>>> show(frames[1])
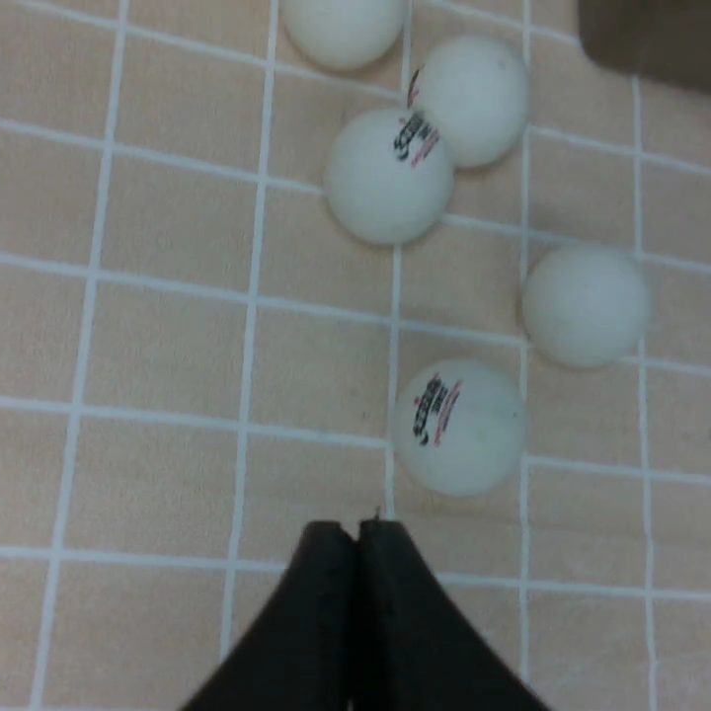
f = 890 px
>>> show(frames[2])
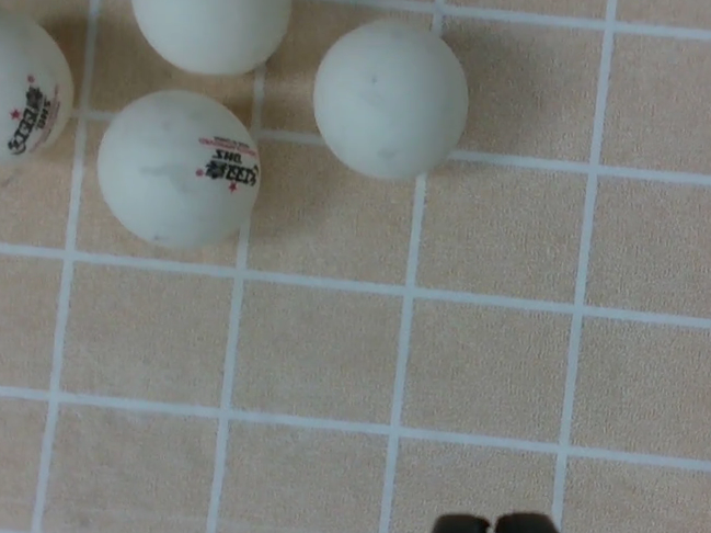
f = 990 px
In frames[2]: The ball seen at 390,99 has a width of 3.9 centimetres.
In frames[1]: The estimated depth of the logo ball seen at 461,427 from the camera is 24.3 centimetres.
